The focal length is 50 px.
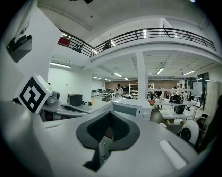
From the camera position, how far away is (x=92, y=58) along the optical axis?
2323mm

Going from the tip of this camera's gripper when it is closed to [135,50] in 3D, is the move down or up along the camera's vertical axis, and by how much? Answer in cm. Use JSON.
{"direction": "up", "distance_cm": 120.2}

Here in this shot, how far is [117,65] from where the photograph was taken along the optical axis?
9.941 ft

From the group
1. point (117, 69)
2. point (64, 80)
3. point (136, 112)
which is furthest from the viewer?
point (117, 69)

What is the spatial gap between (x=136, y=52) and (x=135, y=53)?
85 millimetres

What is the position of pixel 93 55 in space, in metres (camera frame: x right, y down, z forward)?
(-1.006, -1.935, 2.750)

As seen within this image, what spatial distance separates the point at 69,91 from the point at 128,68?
13.118 ft

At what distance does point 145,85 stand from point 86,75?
373.7 cm

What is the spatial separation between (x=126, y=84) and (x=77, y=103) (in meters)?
4.787

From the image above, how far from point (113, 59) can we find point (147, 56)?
56.45 inches

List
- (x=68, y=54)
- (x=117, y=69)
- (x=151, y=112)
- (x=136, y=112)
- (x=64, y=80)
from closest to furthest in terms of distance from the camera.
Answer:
(x=136, y=112)
(x=151, y=112)
(x=68, y=54)
(x=64, y=80)
(x=117, y=69)

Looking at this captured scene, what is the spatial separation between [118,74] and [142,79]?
2645mm

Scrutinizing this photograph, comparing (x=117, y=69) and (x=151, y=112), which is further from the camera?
(x=117, y=69)

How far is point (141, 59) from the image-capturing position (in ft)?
4.228

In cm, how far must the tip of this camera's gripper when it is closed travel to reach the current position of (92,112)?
29.1

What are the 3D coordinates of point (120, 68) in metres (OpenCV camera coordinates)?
(0.652, -1.334, 3.464)

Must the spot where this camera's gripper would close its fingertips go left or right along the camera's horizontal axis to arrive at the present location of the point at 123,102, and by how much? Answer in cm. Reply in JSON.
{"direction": "right", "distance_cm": 15.6}

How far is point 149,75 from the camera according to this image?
1256mm

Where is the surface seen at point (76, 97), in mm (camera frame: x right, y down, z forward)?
(-1894, 551, 2607)

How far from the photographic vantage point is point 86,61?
2.374 meters

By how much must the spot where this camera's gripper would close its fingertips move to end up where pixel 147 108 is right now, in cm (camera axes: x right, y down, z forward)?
(32.8, 13.6, 27.6)

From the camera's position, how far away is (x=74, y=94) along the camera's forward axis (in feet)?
8.926

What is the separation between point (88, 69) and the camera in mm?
3770

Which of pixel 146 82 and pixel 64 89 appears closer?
pixel 146 82

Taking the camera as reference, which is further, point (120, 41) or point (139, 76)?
point (120, 41)

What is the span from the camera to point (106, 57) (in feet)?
6.501

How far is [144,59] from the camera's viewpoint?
2042 mm
